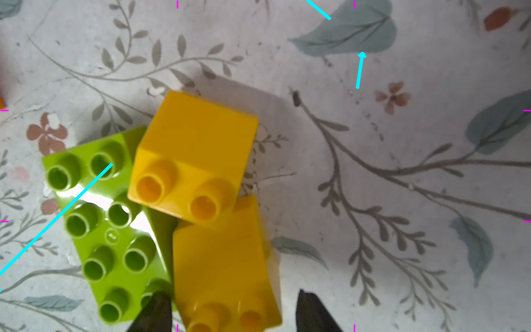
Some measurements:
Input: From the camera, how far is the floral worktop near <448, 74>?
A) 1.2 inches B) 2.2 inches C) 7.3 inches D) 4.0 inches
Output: D)
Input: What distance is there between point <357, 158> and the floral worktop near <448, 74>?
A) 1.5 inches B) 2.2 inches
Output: A)
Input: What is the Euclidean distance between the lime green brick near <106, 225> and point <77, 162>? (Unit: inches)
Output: 0.9 inches
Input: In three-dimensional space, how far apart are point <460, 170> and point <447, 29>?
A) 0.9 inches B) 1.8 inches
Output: B)
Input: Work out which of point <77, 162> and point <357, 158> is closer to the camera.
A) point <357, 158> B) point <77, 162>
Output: B)
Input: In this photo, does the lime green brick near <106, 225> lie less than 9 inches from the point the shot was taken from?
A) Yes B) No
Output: A)
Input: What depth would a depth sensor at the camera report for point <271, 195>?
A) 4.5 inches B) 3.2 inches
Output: A)
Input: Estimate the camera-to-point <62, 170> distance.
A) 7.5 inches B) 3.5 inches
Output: B)
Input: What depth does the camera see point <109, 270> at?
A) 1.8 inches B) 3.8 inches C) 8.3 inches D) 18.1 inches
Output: B)
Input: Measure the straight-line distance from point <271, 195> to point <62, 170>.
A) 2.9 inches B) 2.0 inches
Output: A)
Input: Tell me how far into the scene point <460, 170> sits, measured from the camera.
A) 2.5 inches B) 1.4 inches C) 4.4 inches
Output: C)
